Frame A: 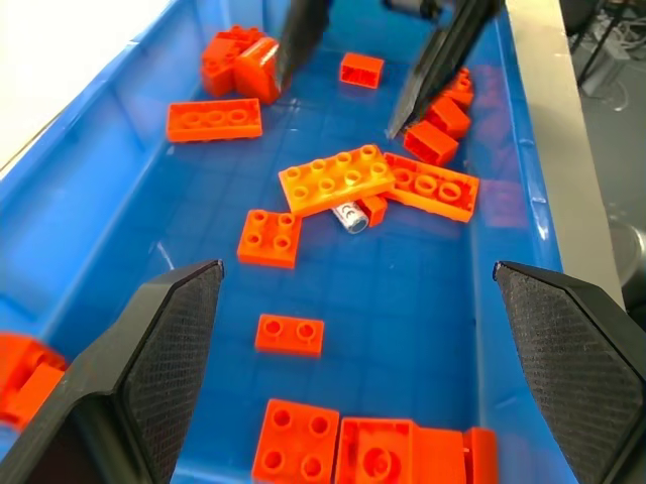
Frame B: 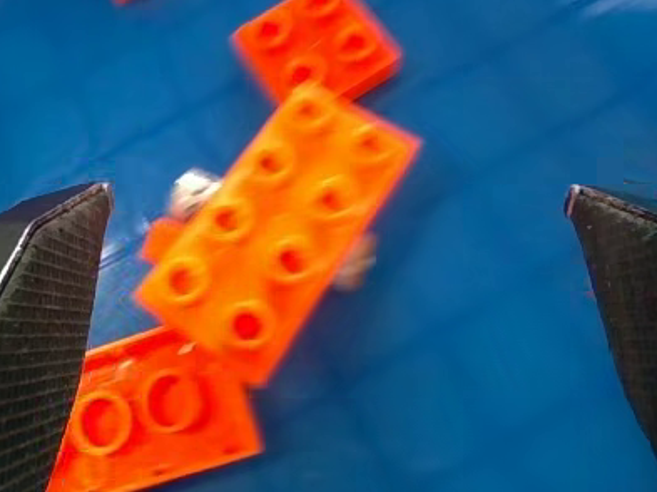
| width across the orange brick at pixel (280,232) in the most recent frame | 3 cm |
